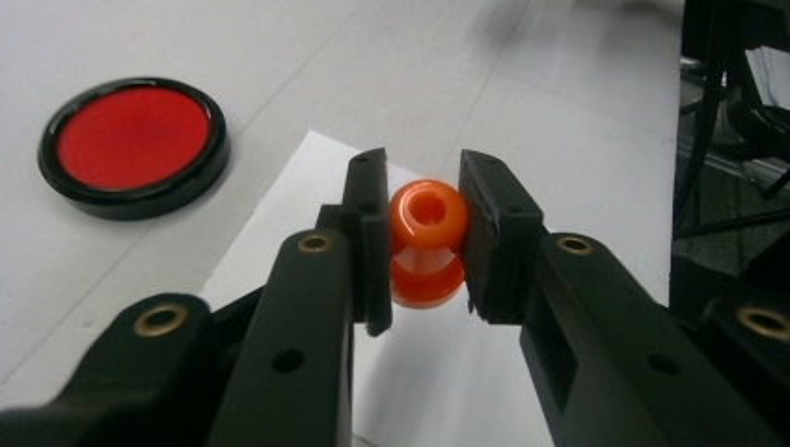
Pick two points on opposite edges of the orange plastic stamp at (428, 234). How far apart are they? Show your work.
Real size ≈ 3.2 cm
Endpoints: (428, 179), (428, 306)
Apparent size = 306 − 179 = 127 px
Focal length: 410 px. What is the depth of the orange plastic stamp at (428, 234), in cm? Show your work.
Depth = focal length × real size / apparent size = 410 × 3.2 / 127 = 10.3 cm
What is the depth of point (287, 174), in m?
0.177
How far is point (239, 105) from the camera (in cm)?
19.5
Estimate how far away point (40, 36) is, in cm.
20.4
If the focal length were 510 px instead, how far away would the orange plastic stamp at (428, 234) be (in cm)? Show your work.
Depth = focal length × real size / apparent size = 510 × 3.2 / 127 = 12.9 cm
